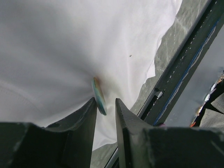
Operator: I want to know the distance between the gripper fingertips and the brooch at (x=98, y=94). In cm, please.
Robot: About 1.0 cm.
